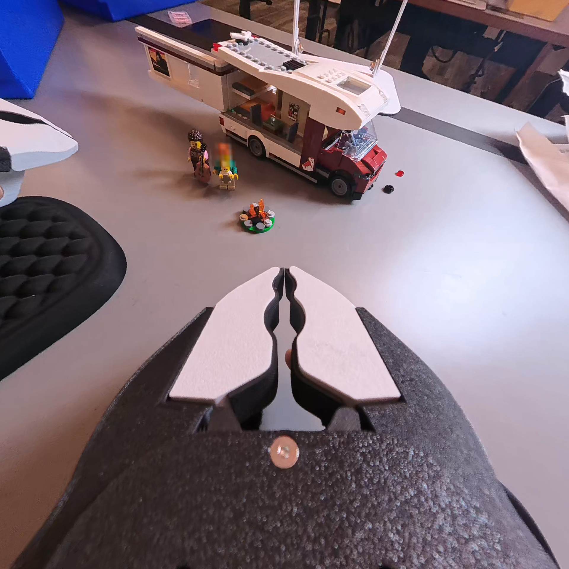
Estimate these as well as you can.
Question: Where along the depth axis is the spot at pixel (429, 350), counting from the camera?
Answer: 18.3 cm from the camera.

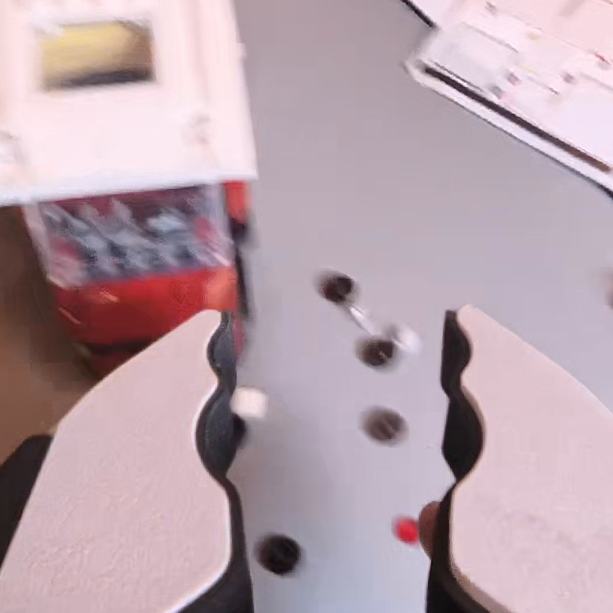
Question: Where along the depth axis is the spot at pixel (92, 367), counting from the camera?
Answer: 20.7 cm from the camera.

